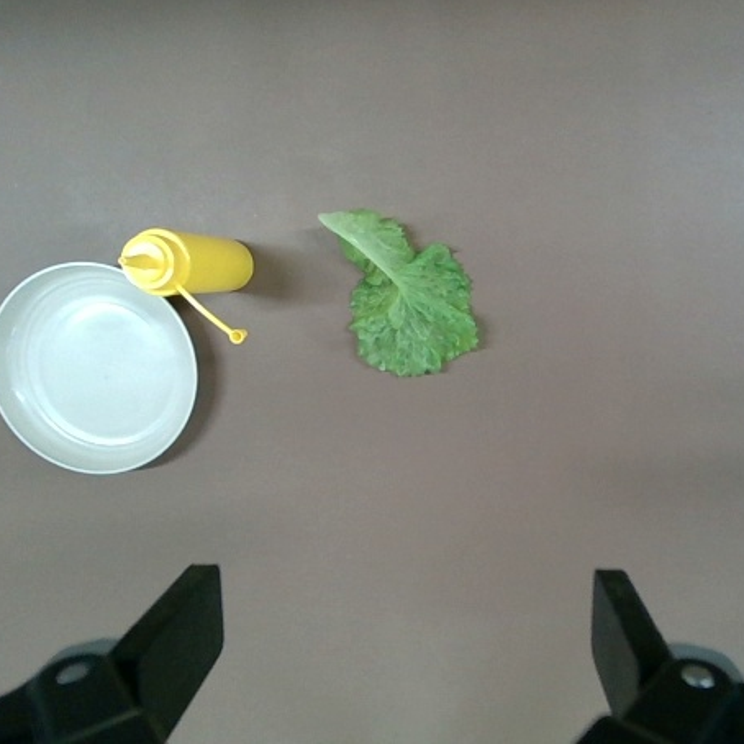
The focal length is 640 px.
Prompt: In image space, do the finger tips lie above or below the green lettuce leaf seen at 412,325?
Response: The finger tips appear below the green lettuce leaf seen at 412,325 in the picture.

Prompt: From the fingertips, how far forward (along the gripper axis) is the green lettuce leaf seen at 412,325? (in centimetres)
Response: Along the tool axis, the green lettuce leaf seen at 412,325 sits beyond the tool tip by 41.5 centimetres.

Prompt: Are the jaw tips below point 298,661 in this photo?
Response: No.

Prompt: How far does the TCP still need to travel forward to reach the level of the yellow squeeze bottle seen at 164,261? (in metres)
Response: The approach depth from the fingertips to the yellow squeeze bottle seen at 164,261 is about 0.288 metres.

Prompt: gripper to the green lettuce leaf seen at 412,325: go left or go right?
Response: To center on the green lettuce leaf seen at 412,325, the arm must translate left.

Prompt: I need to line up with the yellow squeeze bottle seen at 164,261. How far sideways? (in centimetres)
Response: To line the gripper up with the yellow squeeze bottle seen at 164,261, it needs to move 18.7 centimetres to the left.

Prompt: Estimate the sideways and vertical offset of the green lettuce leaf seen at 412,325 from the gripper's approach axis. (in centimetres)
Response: The in-plane displacement from the gripper axis to the green lettuce leaf seen at 412,325 amounts to 2.4 centimetres to the left and 3.7 centimetres up.

